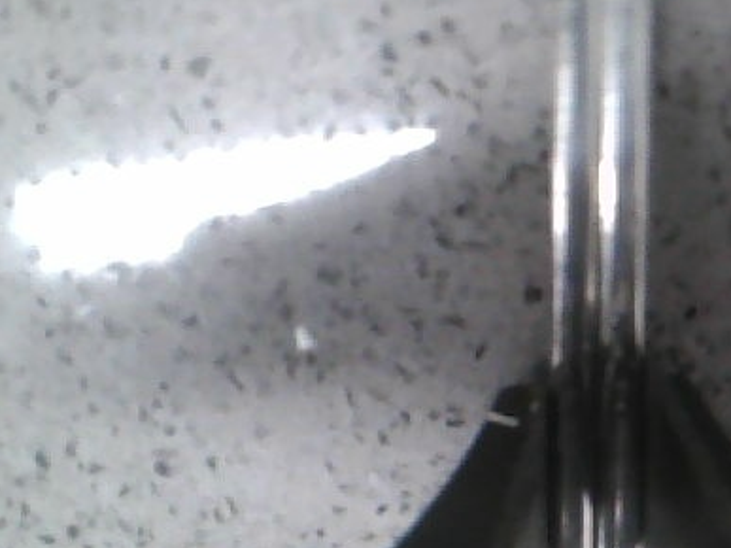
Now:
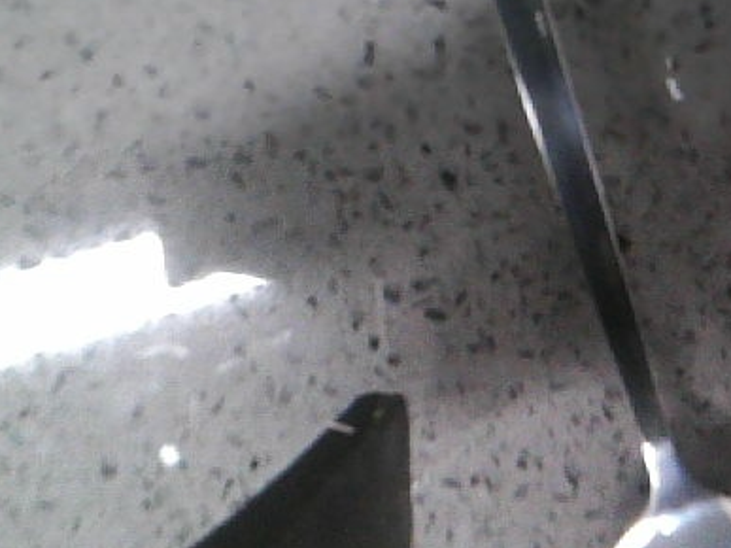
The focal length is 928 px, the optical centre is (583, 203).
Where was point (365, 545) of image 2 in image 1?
on the gripper
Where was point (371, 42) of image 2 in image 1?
out of view
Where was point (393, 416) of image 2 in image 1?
on the gripper
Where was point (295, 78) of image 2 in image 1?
out of view
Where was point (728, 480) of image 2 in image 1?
out of view
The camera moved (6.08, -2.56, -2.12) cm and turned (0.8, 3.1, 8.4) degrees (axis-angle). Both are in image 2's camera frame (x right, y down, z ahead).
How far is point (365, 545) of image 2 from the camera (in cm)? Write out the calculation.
Match in image 1: it moves with the camera, so can't triangulate
Depth ≈ 9.5 cm
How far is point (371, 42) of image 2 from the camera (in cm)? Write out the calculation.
Match in image 1: out of view, so can't triangulate
Depth ≈ 12.8 cm
